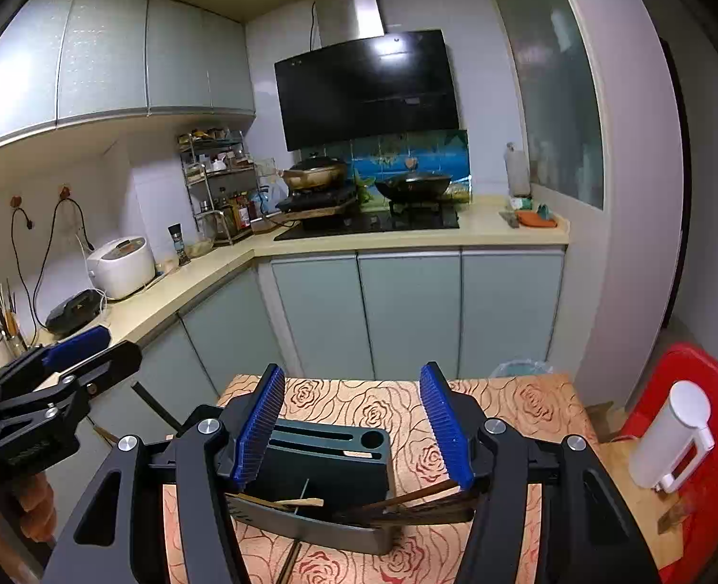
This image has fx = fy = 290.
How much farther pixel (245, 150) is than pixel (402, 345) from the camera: 11.5 inches.
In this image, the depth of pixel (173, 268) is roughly 41.4 inches.
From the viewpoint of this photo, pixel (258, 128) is 56.0 inches away.
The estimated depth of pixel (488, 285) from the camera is 37.3 inches.
